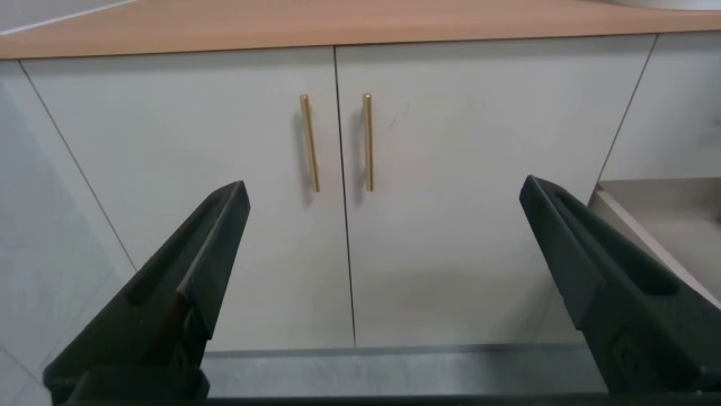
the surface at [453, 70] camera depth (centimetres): 46
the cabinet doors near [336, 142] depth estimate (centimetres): 52
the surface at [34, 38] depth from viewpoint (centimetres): 44
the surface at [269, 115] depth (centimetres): 49
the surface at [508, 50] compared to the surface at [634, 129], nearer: surface at [508, 50]
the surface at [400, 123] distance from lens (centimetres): 50
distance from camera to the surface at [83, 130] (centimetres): 50
